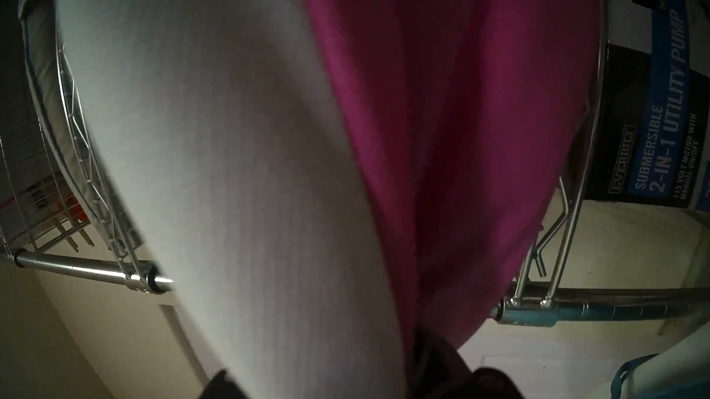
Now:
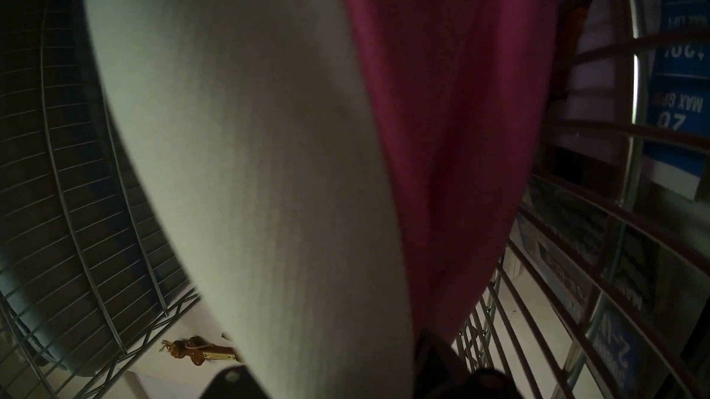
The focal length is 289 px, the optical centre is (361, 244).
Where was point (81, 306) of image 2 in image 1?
hidden
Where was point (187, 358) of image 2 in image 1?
hidden
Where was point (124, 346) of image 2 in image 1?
hidden
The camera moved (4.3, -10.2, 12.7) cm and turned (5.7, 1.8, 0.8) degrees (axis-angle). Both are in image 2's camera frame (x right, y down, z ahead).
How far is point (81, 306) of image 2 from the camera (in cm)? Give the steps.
In image 1: hidden, so can't triangulate
Depth by eye ≈ 23.4 cm
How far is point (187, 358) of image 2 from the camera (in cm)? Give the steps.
In image 1: hidden, so can't triangulate
Depth by eye ≈ 80.7 cm
